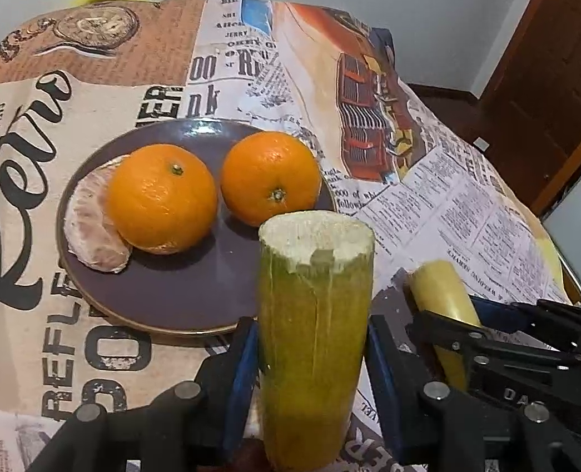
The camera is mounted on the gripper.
camera range gap the spot at (443, 53) over the dark plate located at (180, 292) (centimetres)	139.5
camera range gap the spot at (513, 168) over the spot at (109, 222) (centimetres)	137.8
estimated depth of the spot at (140, 218) (centimetres)	16.9
the dark plate located at (180, 292) / the spot at (443, 53) distance (centimetres)	197.8
